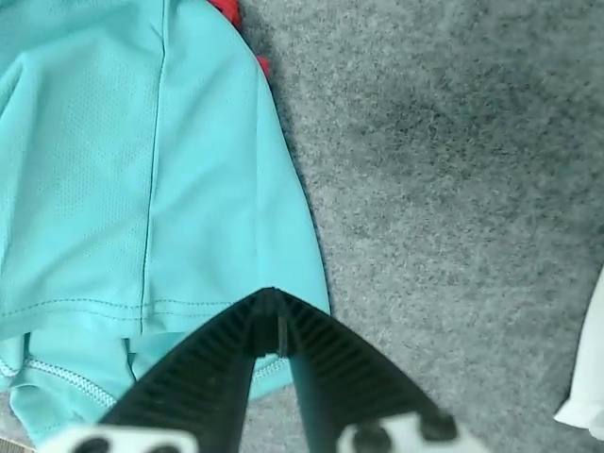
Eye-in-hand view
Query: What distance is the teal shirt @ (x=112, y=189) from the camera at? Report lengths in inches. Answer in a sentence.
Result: From the lens, the teal shirt @ (x=112, y=189) is about 6.7 in away.
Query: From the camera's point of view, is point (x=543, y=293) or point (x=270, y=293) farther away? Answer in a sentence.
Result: Measured from the camera, the farther of point (x=270, y=293) and point (x=543, y=293) is point (x=543, y=293).
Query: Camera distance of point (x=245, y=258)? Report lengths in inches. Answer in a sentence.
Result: Along the camera's viewing axis, point (x=245, y=258) is 8.1 in out.
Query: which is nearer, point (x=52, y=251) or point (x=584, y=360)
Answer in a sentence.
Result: Comparing point (x=52, y=251) and point (x=584, y=360), the smaller distance from the camera belongs to point (x=52, y=251).
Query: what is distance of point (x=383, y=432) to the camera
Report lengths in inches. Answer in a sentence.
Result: The distance between the lens and point (x=383, y=432) is 3.0 in.
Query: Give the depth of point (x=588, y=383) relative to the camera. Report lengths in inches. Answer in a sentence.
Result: The z-distance from the camera to point (x=588, y=383) is 8.7 in.
